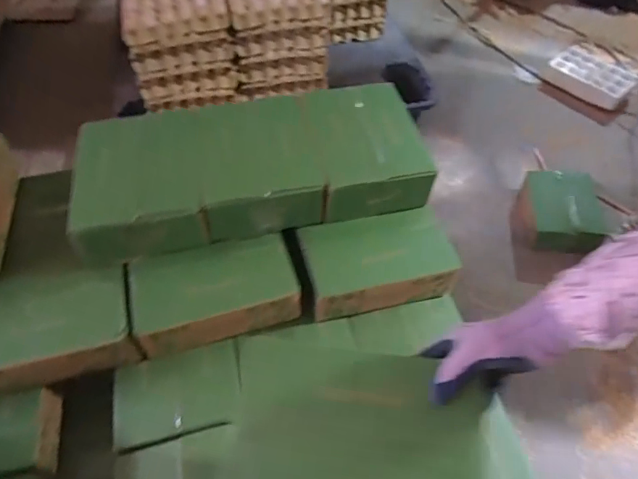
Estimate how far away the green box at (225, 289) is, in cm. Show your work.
Edge pixels: (131, 314), (297, 280)
Actual size ~ 28.3 cm
Size in the image = sqrt((297 - 131)**2 + (314 - 280)**2) = 169 px
Focal length ~ 470 px
Distance from the camera = focal length * actual size / size in the image = 470 * 28.3 / 169 = 78.7 cm
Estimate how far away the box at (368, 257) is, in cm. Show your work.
Edge pixels: (309, 274), (453, 246)
Actual size ~ 25.7 cm
Size in the image = sqrt((453 - 309)**2 + (274 - 246)**2) = 147 px
Distance from the camera = focal length * actual size / size in the image = 470 * 25.7 / 147 = 82.2 cm
